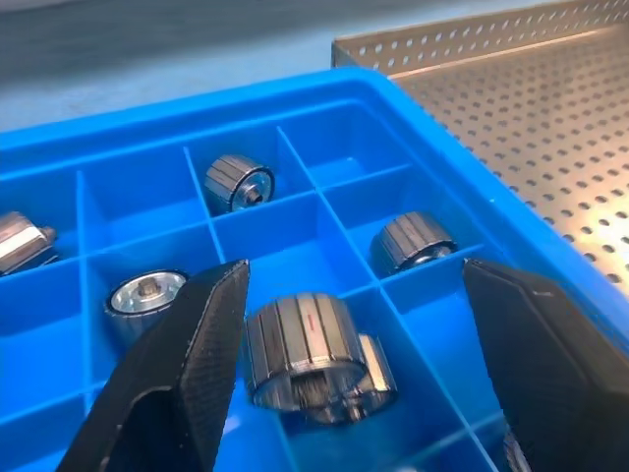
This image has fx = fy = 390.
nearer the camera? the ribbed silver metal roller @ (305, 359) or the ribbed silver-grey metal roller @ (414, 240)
The ribbed silver metal roller.

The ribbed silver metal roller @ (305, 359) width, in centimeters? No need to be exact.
Approximately 4 cm.

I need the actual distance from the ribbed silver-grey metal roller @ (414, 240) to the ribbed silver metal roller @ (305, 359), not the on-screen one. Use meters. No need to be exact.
Approximately 0.08 m.

